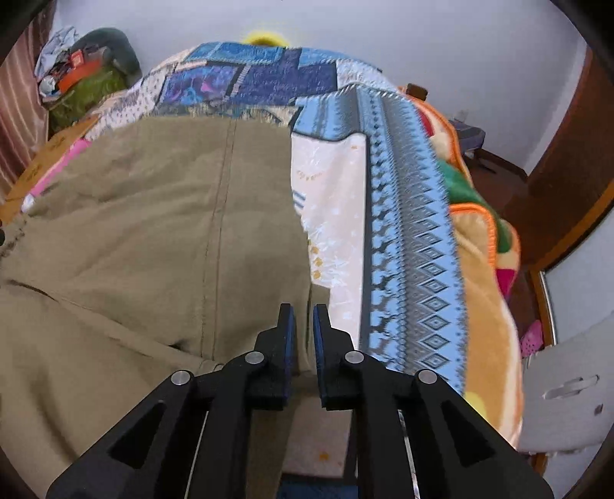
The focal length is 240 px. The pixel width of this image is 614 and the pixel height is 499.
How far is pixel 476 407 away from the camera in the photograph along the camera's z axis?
113 millimetres

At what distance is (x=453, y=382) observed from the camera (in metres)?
0.125

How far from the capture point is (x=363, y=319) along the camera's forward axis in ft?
0.508

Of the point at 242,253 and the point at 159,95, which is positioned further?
the point at 159,95

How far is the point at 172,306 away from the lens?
0.129 m

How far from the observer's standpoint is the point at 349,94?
0.283 meters

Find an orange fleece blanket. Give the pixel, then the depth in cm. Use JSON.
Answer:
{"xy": [484, 269], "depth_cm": 17.6}

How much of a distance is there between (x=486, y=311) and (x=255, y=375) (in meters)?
0.192

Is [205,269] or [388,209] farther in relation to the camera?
[388,209]

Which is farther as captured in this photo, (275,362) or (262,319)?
(262,319)

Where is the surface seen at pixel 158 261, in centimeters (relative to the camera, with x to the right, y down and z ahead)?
(-9.6, 0.5, 14.0)

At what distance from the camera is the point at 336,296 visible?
16.4cm

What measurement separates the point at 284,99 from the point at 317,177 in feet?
0.677

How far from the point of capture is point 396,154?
0.226 m

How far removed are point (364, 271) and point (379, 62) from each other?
138.9 cm

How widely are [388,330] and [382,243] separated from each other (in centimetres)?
7.1

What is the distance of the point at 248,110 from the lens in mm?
253

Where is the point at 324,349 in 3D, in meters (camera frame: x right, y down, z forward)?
(0.009, 0.036, 0.086)
